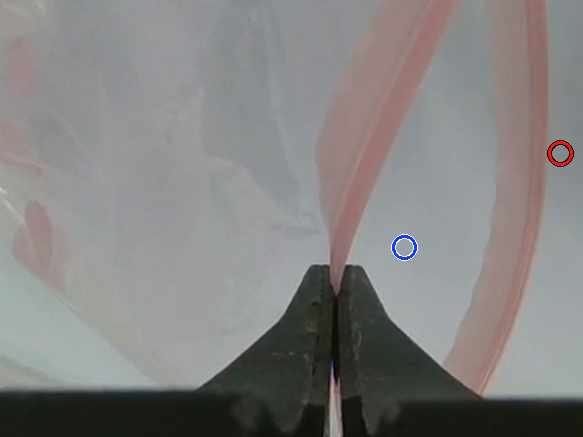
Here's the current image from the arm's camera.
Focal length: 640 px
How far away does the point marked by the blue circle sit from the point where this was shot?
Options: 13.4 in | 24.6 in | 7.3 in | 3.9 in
13.4 in

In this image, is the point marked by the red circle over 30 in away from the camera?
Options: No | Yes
No

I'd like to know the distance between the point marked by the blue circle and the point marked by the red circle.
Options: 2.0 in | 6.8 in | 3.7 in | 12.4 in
3.7 in

